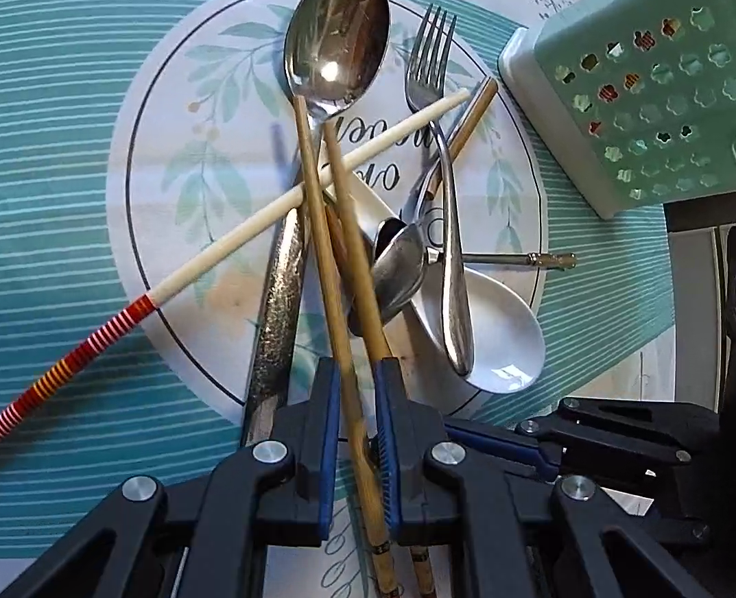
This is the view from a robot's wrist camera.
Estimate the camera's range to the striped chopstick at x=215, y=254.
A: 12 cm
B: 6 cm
A

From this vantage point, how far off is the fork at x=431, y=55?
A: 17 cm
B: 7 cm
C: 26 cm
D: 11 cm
A

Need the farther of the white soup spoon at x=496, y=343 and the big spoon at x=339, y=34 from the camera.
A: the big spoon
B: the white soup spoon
B

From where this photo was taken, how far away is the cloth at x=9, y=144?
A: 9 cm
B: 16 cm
A

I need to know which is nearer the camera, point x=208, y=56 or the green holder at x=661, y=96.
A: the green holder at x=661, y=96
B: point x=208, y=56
B

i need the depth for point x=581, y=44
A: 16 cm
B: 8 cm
A

